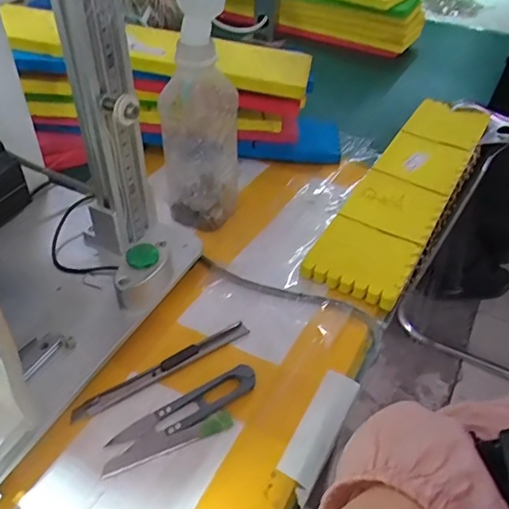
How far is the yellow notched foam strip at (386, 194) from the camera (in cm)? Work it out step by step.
Endpoints: (443, 103), (344, 294)
Physical size ≈ 20.3 cm
Size in pixels = √((443 - 344)² + (294 - 103)²) = 215 px
Focal length ≈ 530 px
Depth = focal length × physical size / size in pixels = 530 × 20.3 / 215 = 50.0 cm
